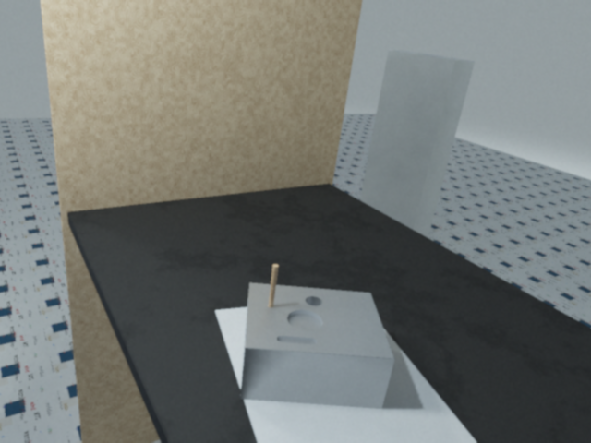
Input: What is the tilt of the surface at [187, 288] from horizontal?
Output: Around 0°
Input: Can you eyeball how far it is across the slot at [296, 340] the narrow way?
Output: Around 0.011 metres
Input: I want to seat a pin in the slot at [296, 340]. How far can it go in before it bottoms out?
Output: Around 0.003 metres
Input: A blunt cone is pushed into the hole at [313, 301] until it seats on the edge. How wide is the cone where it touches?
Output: Around 0.021 metres
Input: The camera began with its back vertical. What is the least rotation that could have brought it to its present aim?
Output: Around 24°
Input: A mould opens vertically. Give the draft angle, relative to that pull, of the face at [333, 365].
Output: Around 0°
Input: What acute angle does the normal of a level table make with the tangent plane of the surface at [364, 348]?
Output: Around 90°
